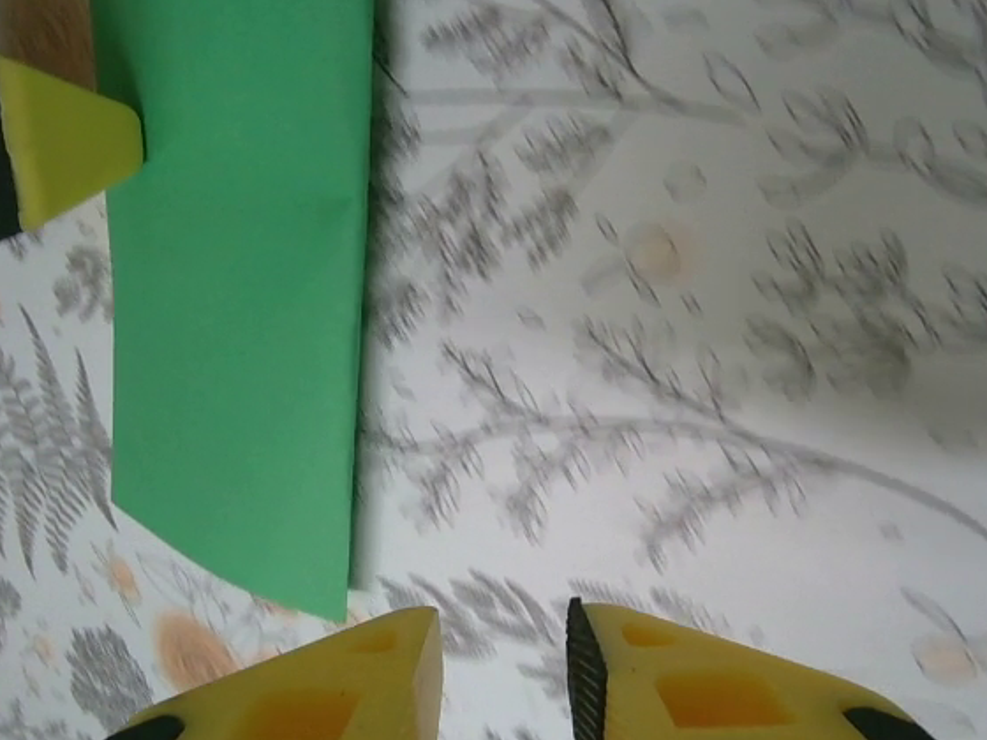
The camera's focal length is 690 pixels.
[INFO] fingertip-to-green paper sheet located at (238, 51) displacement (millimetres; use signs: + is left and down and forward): (59, -72, 101)
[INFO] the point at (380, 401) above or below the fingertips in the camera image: above
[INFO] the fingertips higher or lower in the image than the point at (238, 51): lower
